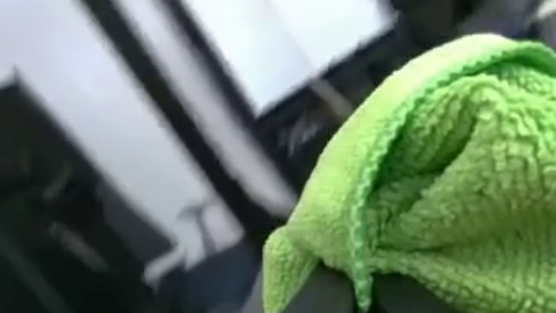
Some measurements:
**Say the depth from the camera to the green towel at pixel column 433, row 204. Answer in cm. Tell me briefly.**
Somewhere near 10 cm.

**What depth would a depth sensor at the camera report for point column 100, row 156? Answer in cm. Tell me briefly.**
Its depth is about 304 cm.

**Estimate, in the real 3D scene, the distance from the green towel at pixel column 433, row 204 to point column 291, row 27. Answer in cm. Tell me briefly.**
Roughly 299 cm in a straight line.

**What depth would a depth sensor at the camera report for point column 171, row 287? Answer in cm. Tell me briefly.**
232 cm or so.

